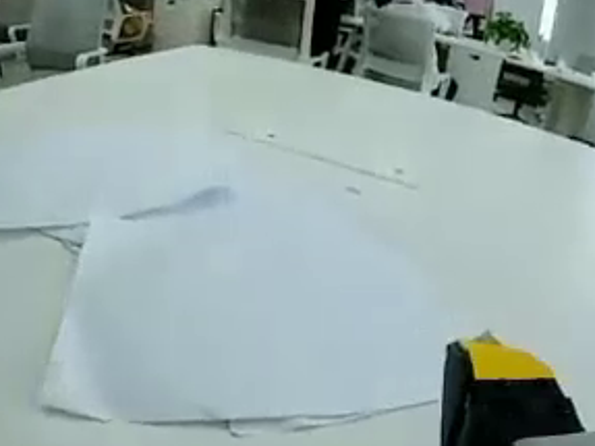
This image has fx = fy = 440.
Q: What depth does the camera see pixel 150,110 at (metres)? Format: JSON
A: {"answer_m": 0.668}
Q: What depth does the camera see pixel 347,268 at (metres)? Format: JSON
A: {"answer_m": 0.401}
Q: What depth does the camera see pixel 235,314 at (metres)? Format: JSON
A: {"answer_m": 0.325}
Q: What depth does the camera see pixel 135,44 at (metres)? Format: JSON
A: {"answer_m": 3.344}
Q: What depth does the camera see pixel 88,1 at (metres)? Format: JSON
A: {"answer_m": 1.862}
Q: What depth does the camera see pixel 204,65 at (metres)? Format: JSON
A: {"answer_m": 0.985}
